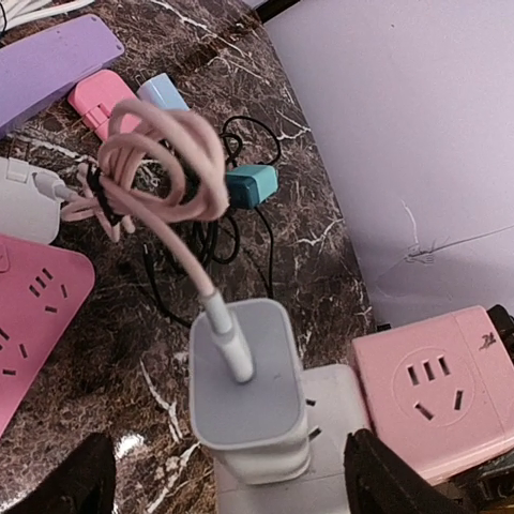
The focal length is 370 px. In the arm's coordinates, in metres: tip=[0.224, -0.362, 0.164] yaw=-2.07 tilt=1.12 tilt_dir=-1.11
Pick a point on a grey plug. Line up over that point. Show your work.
Grey plug: at (246, 387)
Where the gripper would land: (234, 453)
Offset right in the picture ≈ -0.013 m (measured parallel to the ground, though from here the point appears right of the landing spot)
Offset up in the picture ≈ 0.018 m
Picture right, in the arm's axes = (cos(yaw), sin(yaw)) = (cos(-2.07), sin(-2.07)) = (-0.479, -0.878)
Picture up, in the arm's axes = (-sin(yaw), cos(yaw)) = (0.878, -0.479)
Move = offset right × picture right + offset up × picture up = -0.013 × (-0.479, -0.878) + 0.018 × (0.878, -0.479) = (0.022, 0.003) m
Goal = tip + move = (0.224, -0.362) + (0.022, 0.003) = (0.246, -0.359) m
Distance to move = √(0.022² + 0.003²) = 0.022 m
Lined up before moving (within 0.02 m)? 0.022 ≥ 0.02, so no
